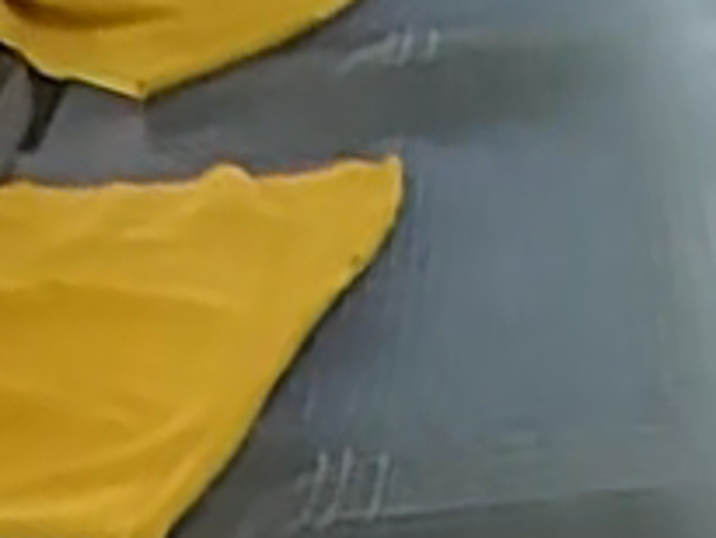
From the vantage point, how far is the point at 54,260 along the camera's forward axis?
109.4cm

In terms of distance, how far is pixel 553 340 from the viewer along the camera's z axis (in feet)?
3.33

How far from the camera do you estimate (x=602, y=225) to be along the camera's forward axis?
3.584ft

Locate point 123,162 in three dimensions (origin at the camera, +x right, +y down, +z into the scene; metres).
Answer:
(-0.136, -0.062, 1.275)

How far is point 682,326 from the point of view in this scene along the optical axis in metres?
0.98

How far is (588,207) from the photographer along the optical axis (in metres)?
1.10

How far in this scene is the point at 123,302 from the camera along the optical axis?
3.429ft

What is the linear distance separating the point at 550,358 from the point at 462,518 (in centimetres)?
15.8

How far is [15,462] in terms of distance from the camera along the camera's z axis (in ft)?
3.03

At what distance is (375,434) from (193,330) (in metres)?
0.12

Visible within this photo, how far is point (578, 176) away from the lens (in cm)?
114.7

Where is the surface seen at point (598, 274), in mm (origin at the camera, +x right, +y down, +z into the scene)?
(117, 3, 1058)

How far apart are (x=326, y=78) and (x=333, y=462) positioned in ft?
1.67

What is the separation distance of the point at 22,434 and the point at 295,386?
12.9cm

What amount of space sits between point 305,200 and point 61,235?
0.13 m

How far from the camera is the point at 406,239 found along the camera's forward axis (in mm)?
1077

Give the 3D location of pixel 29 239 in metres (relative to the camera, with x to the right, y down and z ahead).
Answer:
(-0.167, -0.015, 1.114)
